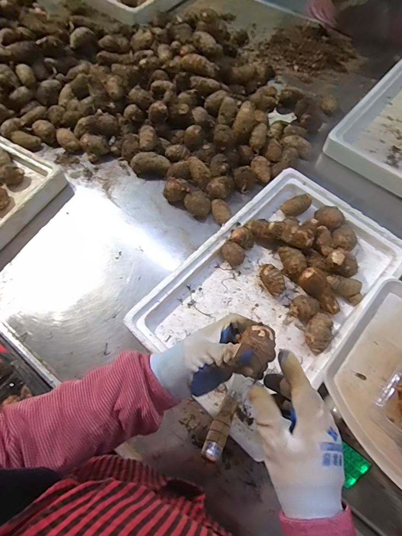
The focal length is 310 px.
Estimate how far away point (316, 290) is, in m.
0.517
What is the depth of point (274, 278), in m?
0.543
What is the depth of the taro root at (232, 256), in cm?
58.2
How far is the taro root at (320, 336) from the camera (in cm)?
51.6
